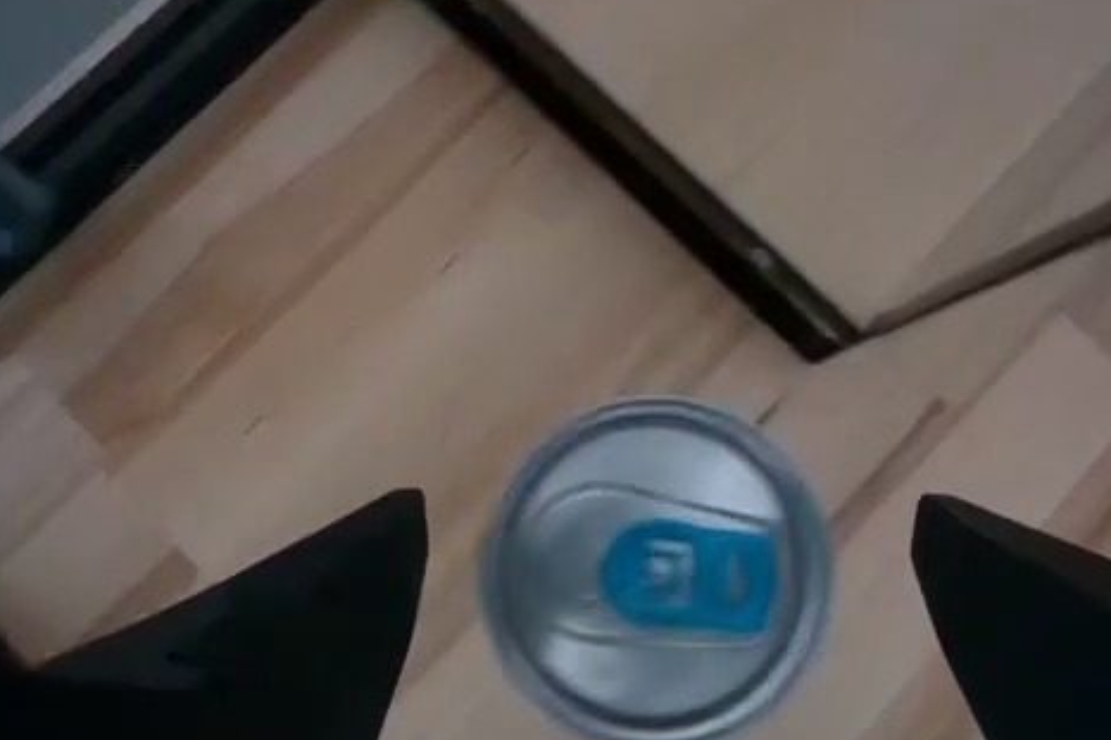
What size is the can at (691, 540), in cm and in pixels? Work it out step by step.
Actual span ≈ 5.1 cm
Opposite edges: (533, 700), (780, 452)
Apparent span = √((780 − 533)² + (700 − 452)²) = 350 px
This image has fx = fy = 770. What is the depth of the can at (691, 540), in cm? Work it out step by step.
Distance from the camera = focal length × actual span / apparent span = 770 × 5.1 / 350 = 11.2 cm
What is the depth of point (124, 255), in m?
0.244
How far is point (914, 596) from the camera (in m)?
0.248
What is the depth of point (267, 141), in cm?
24.9
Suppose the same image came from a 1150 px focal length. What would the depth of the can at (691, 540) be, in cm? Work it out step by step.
Distance from the camera = focal length × actual span / apparent span = 1150 × 5.1 / 350 = 16.8 cm
